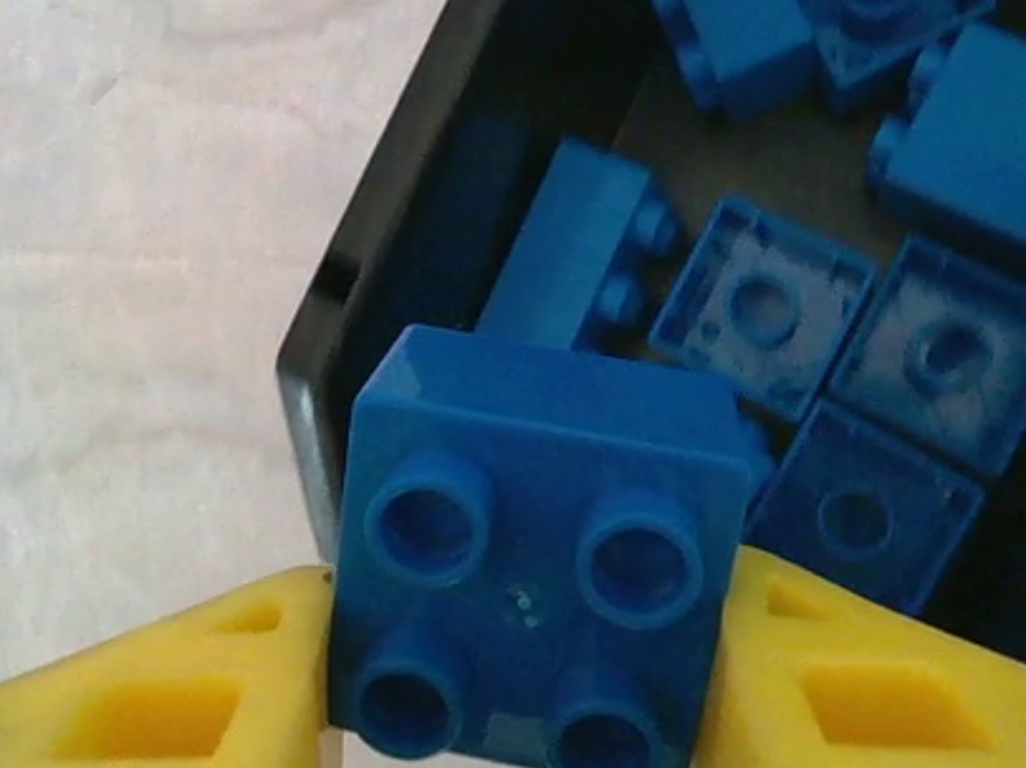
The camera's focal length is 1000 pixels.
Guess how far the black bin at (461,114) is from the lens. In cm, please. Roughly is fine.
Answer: 16 centimeters
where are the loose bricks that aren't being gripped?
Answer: in the black bin
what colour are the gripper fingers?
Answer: The gripper fingers are yellow.
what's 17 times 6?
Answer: 102
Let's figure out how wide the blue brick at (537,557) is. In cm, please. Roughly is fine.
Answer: 3 centimeters
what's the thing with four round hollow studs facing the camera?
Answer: a toy building brick
